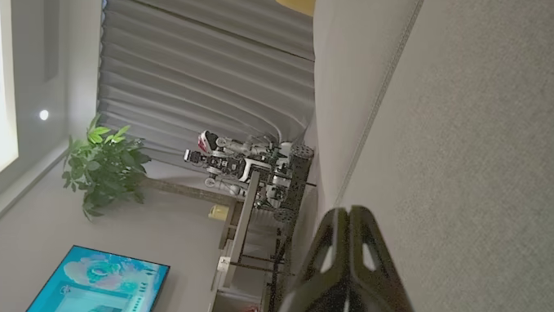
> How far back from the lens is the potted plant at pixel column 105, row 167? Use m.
3.88 meters
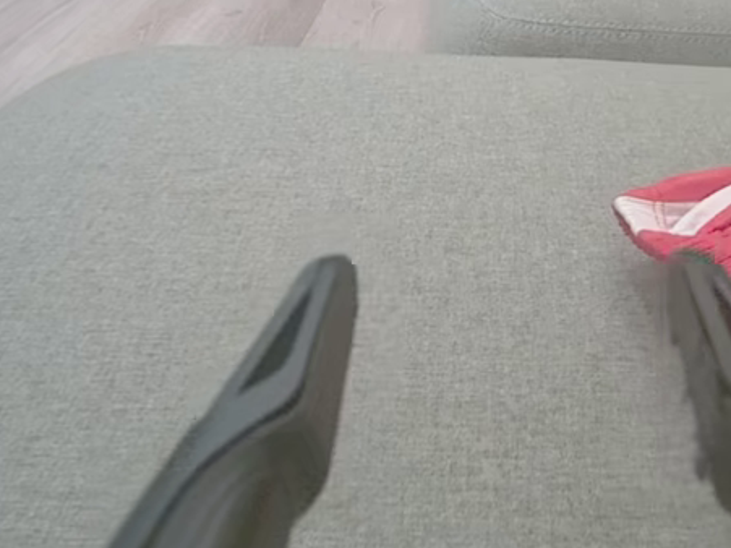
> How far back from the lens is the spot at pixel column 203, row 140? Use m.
0.38 meters
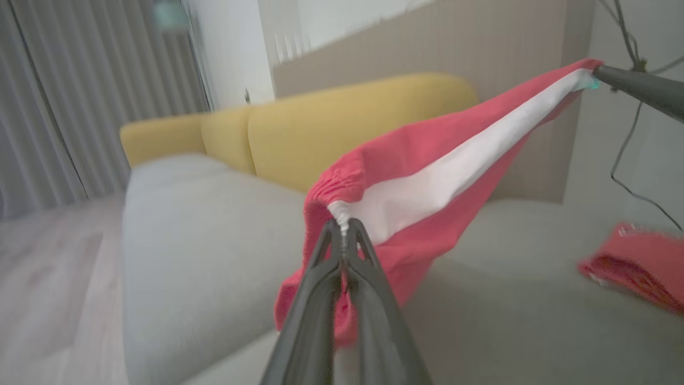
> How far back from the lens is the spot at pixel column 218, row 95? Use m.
2.75 meters
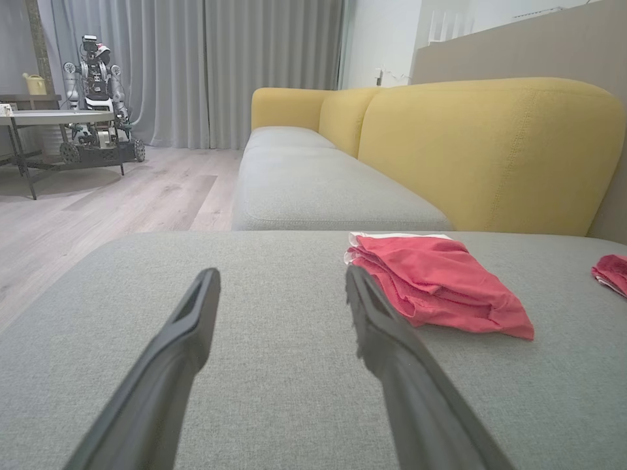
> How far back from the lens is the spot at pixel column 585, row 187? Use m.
0.79 meters
